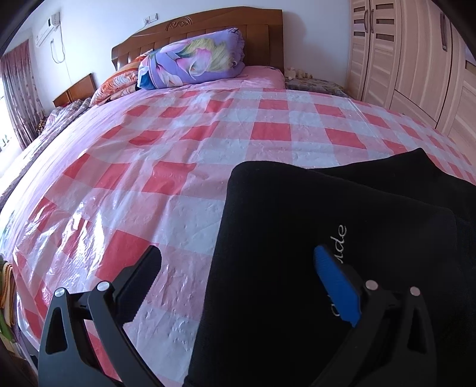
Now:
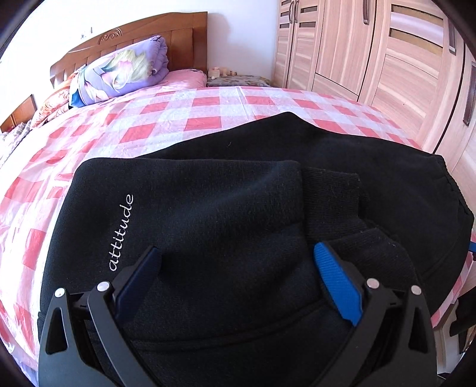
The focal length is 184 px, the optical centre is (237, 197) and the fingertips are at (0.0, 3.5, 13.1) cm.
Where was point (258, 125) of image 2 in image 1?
[404, 158]
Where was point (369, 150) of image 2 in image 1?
[463, 193]
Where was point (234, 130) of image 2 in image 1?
[391, 160]
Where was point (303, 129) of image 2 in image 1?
[428, 166]
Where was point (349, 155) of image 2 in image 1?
[454, 196]
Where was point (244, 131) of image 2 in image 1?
[397, 162]
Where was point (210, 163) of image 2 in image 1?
[407, 201]
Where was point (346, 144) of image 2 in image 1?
[452, 186]
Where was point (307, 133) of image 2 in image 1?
[433, 173]
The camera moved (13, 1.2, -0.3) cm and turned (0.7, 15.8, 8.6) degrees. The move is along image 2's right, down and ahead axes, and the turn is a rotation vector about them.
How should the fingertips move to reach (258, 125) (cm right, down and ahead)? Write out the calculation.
In image 1: (404, 158)
Lens distortion: too large to triangulate
Estimated depth: about 20.9 cm
Right of the camera: about 2.6 cm
Down from the camera: about -8.6 cm
Offset = (right, down, depth) - fingertips = (2.6, -8.6, 20.9) - (0.0, 3.5, 13.1) = (2.6, -12.1, 7.8) cm
Would the fingertips close on that exact spot? no
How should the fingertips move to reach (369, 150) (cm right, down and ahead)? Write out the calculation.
In image 1: (463, 193)
Lens distortion: too large to triangulate
Estimated depth: about 20.3 cm
Right of the camera: about 18.5 cm
Down from the camera: about -6.5 cm
Offset = (right, down, depth) - fingertips = (18.5, -6.5, 20.3) - (0.0, 3.5, 13.1) = (18.5, -10.0, 7.2) cm
Would the fingertips close on that exact spot? no
